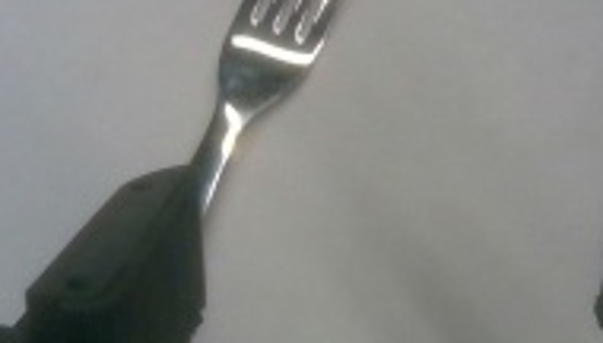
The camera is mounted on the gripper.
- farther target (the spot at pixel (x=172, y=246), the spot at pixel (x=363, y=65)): The spot at pixel (x=363, y=65)
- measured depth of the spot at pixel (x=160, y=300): 8.2 cm
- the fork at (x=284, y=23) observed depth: 18.1 cm
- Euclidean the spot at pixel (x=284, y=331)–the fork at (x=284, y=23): 7.8 cm
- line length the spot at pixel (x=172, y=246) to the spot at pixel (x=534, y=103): 11.4 cm
